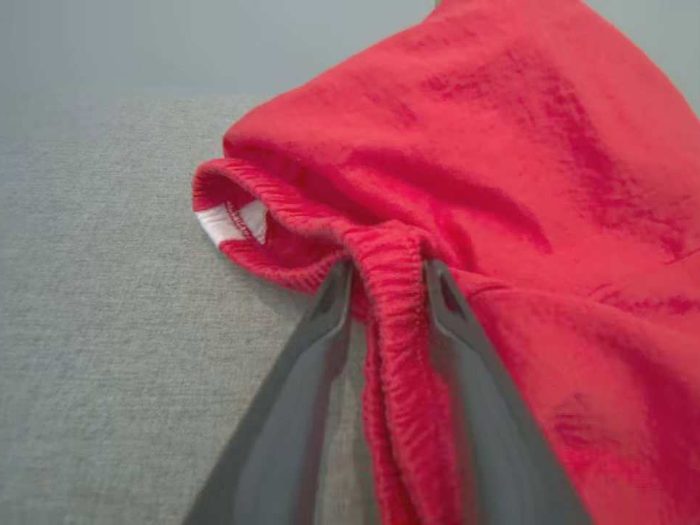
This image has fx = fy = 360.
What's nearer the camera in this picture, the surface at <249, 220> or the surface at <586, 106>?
surface at <586, 106>

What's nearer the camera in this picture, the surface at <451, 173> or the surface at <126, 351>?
surface at <451, 173>

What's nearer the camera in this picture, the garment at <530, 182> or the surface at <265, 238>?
garment at <530, 182>

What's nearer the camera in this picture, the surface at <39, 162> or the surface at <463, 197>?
surface at <463, 197>

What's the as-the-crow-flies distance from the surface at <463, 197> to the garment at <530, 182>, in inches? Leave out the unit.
0.9

